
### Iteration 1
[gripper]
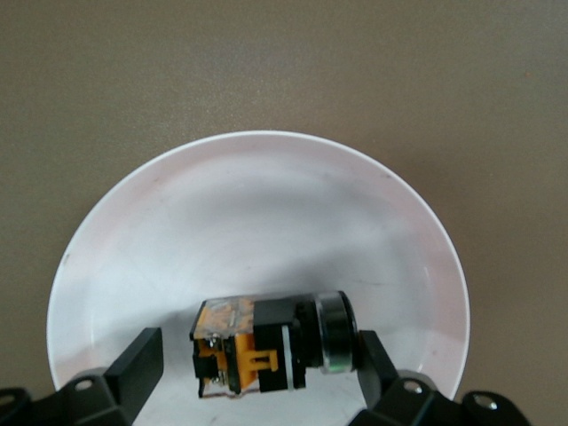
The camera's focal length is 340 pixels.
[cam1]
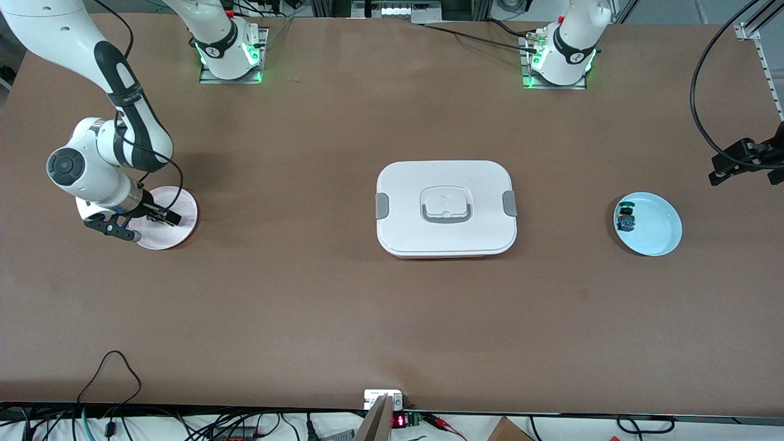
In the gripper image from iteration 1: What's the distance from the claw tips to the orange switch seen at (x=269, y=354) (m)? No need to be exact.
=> The gap between the jaw tips and the orange switch seen at (x=269, y=354) is about 0.03 m.

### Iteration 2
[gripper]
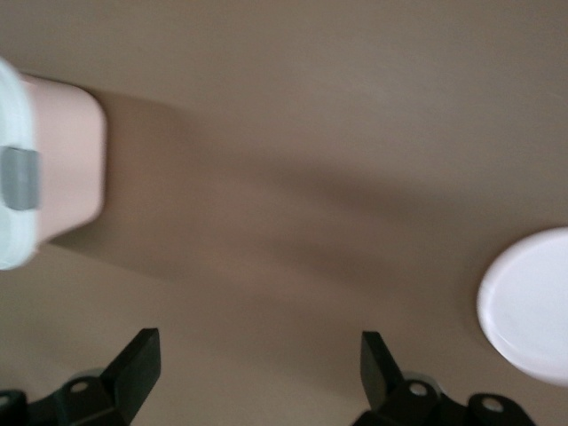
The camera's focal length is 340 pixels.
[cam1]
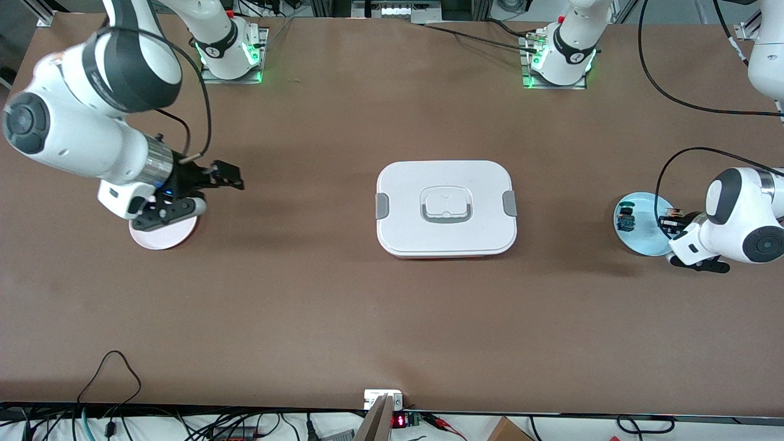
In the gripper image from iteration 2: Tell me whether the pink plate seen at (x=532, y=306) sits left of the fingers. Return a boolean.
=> false
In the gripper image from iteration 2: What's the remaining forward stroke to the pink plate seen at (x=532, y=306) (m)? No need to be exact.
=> Along where the gripper points, the separation between its tips and the pink plate seen at (x=532, y=306) is 0.23 m.
